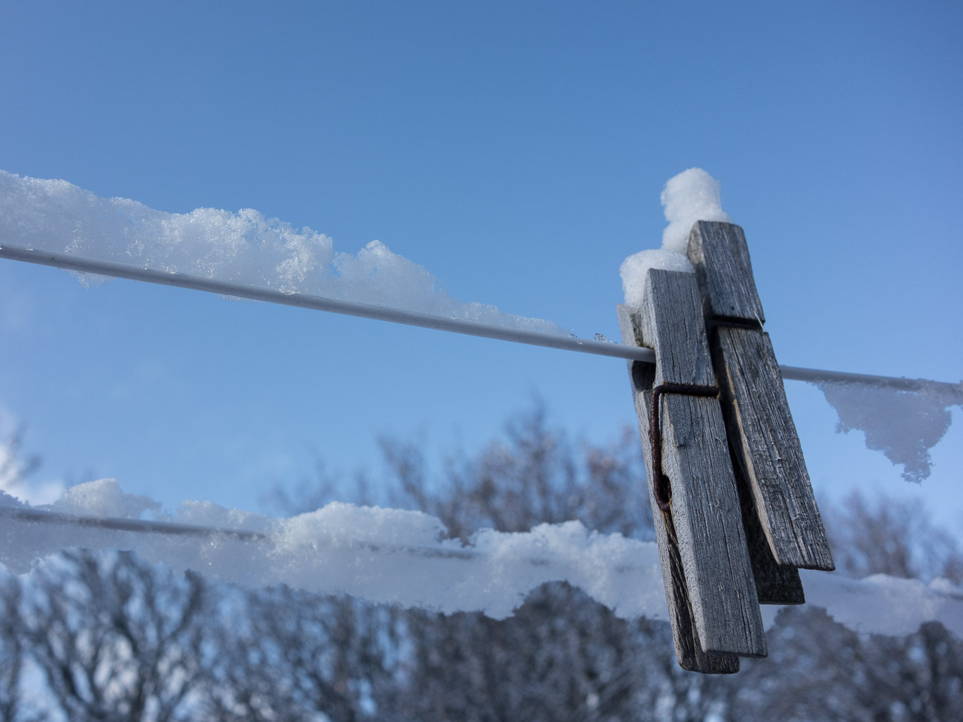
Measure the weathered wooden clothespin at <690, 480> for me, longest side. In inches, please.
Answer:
2.8
